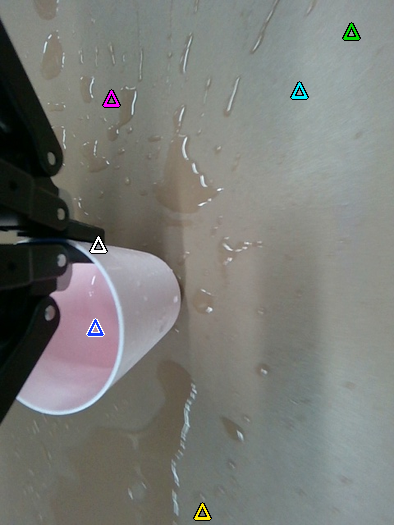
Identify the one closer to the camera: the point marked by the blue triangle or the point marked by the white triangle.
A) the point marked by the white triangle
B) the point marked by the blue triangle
A
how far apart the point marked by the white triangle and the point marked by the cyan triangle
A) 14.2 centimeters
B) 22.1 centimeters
A
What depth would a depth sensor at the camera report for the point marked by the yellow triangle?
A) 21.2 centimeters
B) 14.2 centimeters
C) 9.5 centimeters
A
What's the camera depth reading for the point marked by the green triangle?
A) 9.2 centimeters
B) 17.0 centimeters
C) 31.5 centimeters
B
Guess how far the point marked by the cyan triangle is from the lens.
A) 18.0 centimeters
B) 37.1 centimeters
A
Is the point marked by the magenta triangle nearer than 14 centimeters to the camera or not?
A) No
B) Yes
A
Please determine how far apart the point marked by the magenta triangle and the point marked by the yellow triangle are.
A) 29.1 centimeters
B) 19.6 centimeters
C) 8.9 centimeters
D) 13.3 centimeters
A
